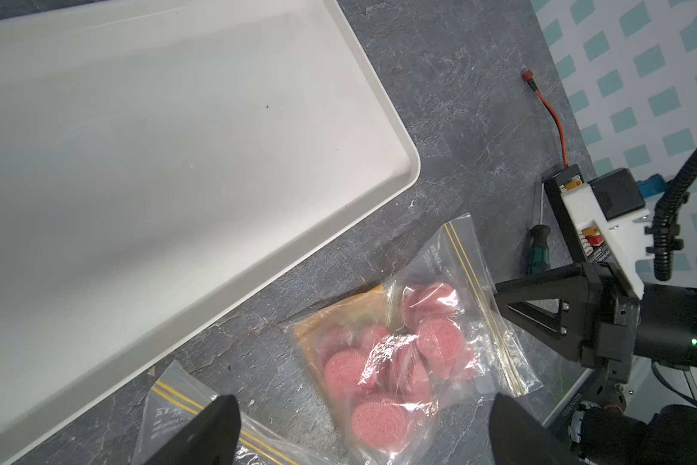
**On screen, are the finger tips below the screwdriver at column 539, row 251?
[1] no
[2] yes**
2

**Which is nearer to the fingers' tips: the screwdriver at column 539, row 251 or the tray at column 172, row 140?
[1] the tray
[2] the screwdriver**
1

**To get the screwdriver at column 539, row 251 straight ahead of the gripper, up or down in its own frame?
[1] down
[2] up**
1

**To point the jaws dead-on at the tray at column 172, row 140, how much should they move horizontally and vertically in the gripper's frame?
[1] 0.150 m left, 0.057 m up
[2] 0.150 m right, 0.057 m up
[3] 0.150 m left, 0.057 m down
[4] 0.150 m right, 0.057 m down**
1

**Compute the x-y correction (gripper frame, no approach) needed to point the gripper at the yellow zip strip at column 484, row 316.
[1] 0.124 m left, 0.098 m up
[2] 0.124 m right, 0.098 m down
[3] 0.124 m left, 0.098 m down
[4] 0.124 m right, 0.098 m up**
2

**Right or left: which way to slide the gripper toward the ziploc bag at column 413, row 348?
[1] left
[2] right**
2

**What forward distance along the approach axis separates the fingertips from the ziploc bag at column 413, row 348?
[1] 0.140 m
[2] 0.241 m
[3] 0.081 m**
1

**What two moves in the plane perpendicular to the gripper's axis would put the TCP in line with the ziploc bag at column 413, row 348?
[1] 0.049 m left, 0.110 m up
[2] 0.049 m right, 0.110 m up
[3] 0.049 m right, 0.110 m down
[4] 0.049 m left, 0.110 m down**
3

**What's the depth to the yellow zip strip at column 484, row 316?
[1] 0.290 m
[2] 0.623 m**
1

